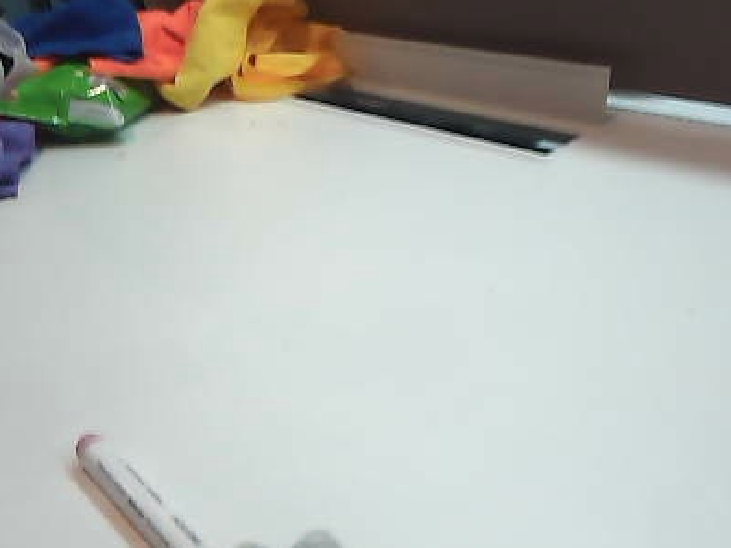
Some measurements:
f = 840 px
How far into the scene is the spot at (632, 530), counting from the camera? Report lengths in millimeters.
Answer:
352 millimetres
Compute the depth of the spot at (287, 369) in camera coordinates. Report lengths in millimeters.
Answer:
477 millimetres
How much distance separates the camera from the spot at (104, 373)? Report lengths in millimeters.
Answer:
490 millimetres
Need to know the nearer one: the spot at (597, 207) or the spot at (639, 274).
Answer:
the spot at (639, 274)
Is the spot at (709, 318) more distant from the camera than 320 millimetres? (Y/N)
Answer:
Y
Can you estimate how far the spot at (287, 369) is from the spot at (639, 274)? Report lengths in millimeters.
Answer:
232 millimetres
